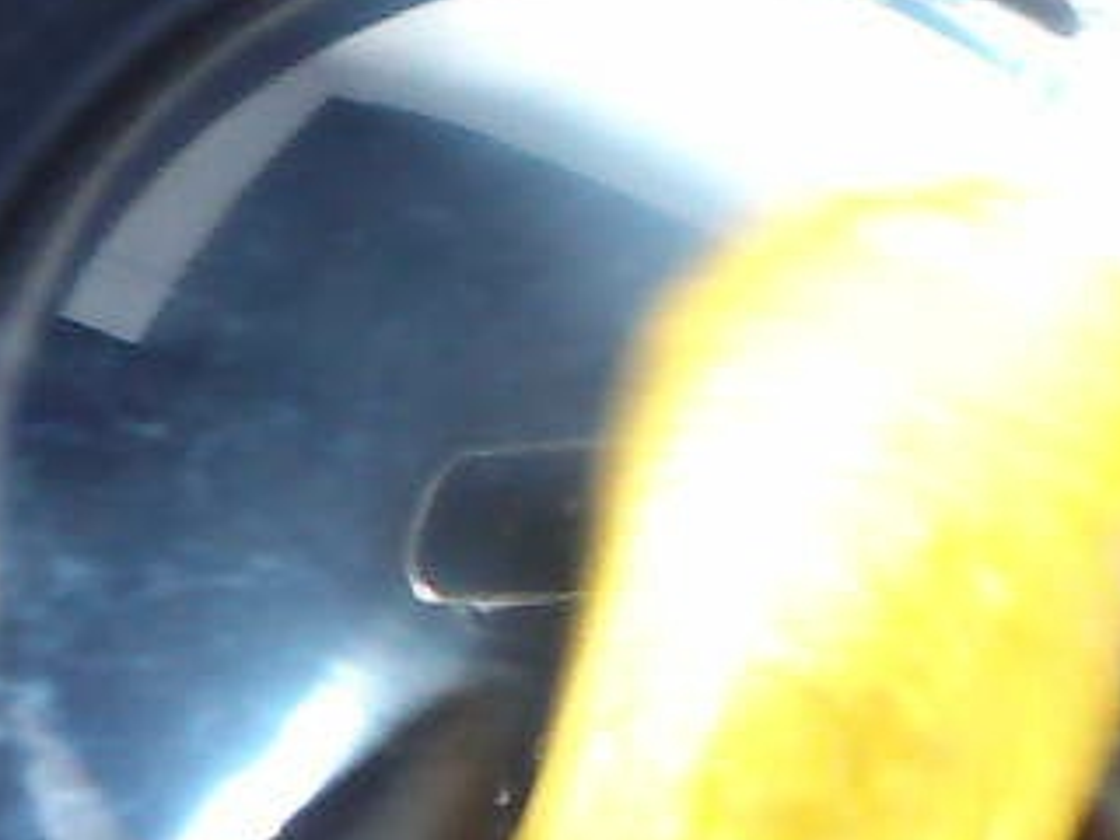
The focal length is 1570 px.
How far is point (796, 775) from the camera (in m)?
0.10
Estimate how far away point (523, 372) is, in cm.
15.5
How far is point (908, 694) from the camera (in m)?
0.10
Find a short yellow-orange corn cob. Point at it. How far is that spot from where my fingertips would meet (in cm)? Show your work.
Where the fingertips would meet: at (786, 797), depth: about 12.3 cm
Short yellow-orange corn cob: at (831, 736), depth: about 10.1 cm
Ahead = object depth - fingertip depth = 10.1 - 12.3 = -2.2 cm
Right of the fingertips: about 0.3 cm
Down from the fingertips: about -0.9 cm
Total distance = sqrt(ahead^2 + right^2 + down^2) = sqrt((-2.2)^2 + 0.3^2 + (-0.9)^2) = 2.4 cm
